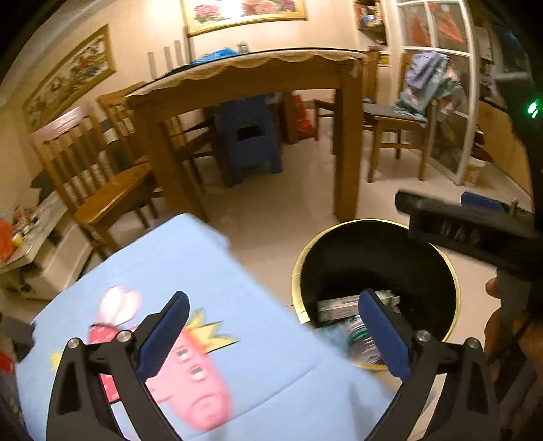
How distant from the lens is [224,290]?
0.233m

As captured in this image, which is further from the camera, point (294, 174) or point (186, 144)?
point (294, 174)

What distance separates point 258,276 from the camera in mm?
827

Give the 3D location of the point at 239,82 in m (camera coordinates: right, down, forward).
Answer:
(-0.106, -0.478, 0.521)

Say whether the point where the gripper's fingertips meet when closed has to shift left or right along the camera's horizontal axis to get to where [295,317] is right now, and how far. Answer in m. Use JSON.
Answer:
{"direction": "right", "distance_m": 0.023}

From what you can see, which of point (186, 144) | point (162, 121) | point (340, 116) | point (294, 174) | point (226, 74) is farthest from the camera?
point (294, 174)

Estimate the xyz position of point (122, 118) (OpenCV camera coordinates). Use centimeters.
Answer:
(-89.8, -69.2, 84.9)

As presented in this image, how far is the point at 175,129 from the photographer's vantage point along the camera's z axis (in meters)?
1.464

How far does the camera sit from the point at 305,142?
1.866 m

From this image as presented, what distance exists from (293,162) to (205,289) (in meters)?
1.484

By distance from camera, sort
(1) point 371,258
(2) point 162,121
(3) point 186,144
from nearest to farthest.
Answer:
1. (1) point 371,258
2. (2) point 162,121
3. (3) point 186,144

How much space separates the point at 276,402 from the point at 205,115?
1.973 metres

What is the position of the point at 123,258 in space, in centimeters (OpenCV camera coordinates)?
(-25.8, 4.2, 28.9)

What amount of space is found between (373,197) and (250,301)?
1.098 m

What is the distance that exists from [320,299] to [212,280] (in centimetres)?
22.9

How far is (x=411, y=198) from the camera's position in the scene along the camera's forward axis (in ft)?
0.386

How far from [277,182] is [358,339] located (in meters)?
1.185

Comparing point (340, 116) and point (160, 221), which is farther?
point (160, 221)

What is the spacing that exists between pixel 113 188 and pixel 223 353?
90.4cm

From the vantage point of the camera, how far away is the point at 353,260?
36.7cm

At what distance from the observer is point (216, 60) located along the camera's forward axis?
0.459 m

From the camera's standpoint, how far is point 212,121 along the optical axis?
1.449m

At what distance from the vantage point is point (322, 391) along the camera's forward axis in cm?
13.5

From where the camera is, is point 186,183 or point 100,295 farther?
point 186,183

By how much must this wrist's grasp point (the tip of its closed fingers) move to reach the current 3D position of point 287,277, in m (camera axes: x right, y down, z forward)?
(0.059, 0.134, 0.673)

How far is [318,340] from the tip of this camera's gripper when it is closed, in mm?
89

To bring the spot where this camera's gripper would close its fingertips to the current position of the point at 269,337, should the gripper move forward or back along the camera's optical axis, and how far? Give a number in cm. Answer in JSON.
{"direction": "forward", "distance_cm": 5.4}
